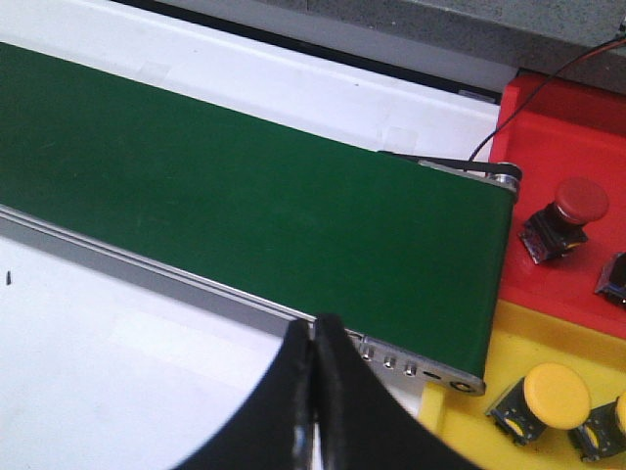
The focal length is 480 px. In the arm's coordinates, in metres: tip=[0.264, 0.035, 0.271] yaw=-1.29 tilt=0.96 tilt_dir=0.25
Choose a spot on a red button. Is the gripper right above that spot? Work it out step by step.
Red button: at (581, 200)
Going straight down, the gripper lands: below the picture
Gap right in the picture: about 0.201 m
Gap up in the picture: about 0.175 m
Picture right, in the arm's axes = (cos(yaw), sin(yaw)) = (cos(-1.29), sin(-1.29)) = (0.277, -0.961)
Picture up, in the arm's axes = (-sin(yaw), cos(yaw)) = (0.961, 0.277)
Move = gap right * picture right + gap up * picture up = 0.201 * (0.277, -0.961) + 0.175 * (0.961, 0.277) = (0.224, -0.145) m
New position = tip + move = (0.264, 0.035) + (0.224, -0.145) = (0.488, -0.110) m
Distance to move = sqrt(0.224^2 + (-0.145)^2) = 0.267 m
Lined up (within 0.02 m)? 0.267 >= 0.02, so no
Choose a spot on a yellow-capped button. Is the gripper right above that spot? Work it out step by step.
Yellow-capped button: at (558, 397)
Going straight down, the gripper lands: below the picture
Gap right in the picture: about 0.147 m
Gap up in the picture: about 0.037 m
Picture right, in the arm's axes = (cos(yaw), sin(yaw)) = (cos(-1.29), sin(-1.29)) = (0.277, -0.961)
Picture up, in the arm's axes = (-sin(yaw), cos(yaw)) = (0.961, 0.277)
Move = gap right * picture right + gap up * picture up = 0.147 * (0.277, -0.961) + 0.037 * (0.961, 0.277) = (0.076, -0.131) m
New position = tip + move = (0.264, 0.035) + (0.076, -0.131) = (0.340, -0.096) m
Distance to move = sqrt(0.076^2 + (-0.131)^2) = 0.151 m
Lined up (within 0.02 m)? 0.151 >= 0.02, so no
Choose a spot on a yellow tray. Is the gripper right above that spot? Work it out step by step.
Yellow tray: at (529, 338)
Going straight down, the gripper lands: below the picture
Gap right in the picture: about 0.173 m
Gap up in the picture: about 0.099 m
Picture right, in the arm's axes = (cos(yaw), sin(yaw)) = (cos(-1.29), sin(-1.29)) = (0.277, -0.961)
Picture up, in the arm's axes = (-sin(yaw), cos(yaw)) = (0.961, 0.277)
Move = gap right * picture right + gap up * picture up = 0.173 * (0.277, -0.961) + 0.099 * (0.961, 0.277) = (0.143, -0.139) m
New position = tip + move = (0.264, 0.035) + (0.143, -0.139) = (0.407, -0.104) m
Distance to move = sqrt(0.143^2 + (-0.139)^2) = 0.199 m
Lined up (within 0.02 m)? 0.199 >= 0.02, so no
